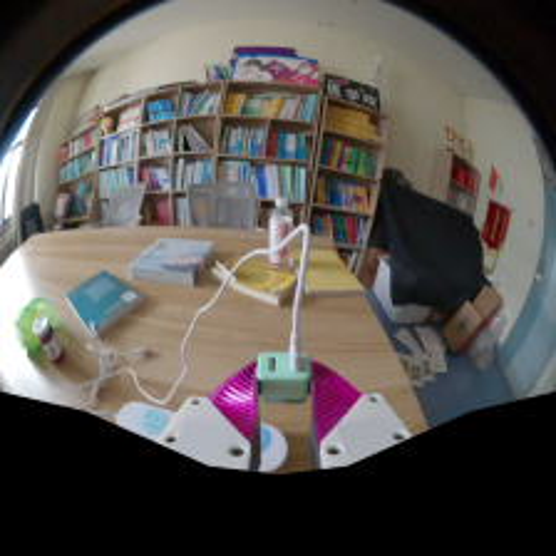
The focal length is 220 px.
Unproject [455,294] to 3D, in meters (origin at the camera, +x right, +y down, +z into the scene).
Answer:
(1.535, 0.144, 1.398)

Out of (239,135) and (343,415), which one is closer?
(343,415)

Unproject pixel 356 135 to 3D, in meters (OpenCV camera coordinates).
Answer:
(0.659, -1.206, 1.459)

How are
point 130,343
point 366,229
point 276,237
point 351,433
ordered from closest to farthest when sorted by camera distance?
point 351,433 → point 130,343 → point 276,237 → point 366,229

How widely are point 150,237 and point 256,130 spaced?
130.2 cm

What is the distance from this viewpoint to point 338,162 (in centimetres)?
162.8

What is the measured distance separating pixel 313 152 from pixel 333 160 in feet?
0.605

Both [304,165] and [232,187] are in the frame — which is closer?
[232,187]

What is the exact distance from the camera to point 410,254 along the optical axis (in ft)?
4.793

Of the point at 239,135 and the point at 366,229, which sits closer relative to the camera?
the point at 239,135

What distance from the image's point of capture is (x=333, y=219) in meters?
1.889

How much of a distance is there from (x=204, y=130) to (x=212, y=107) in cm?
22.4

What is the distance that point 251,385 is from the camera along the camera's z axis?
0.109m

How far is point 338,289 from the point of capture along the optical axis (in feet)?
1.862

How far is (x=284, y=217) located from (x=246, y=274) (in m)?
0.181

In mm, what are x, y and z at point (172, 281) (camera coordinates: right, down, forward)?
(-277, 11, 521)

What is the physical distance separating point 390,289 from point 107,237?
1.877 metres

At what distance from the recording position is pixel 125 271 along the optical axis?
0.548 meters

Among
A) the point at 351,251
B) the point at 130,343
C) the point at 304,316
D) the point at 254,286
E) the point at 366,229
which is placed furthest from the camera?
the point at 351,251

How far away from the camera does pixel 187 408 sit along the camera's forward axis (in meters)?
0.083

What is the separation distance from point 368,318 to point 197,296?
1.377 ft

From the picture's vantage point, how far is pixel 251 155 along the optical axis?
1.572 meters

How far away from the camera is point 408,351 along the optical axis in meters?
1.332
